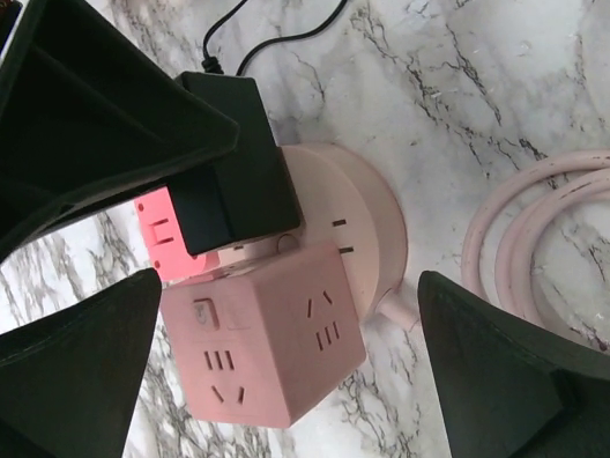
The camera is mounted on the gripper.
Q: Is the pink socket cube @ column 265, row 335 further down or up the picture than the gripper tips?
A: The pink socket cube @ column 265, row 335 is further down in the picture.
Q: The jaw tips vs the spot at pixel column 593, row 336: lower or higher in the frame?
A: The jaw tips are higher in the frame.
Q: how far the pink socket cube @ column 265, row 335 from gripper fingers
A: 2.5 cm, roughly.
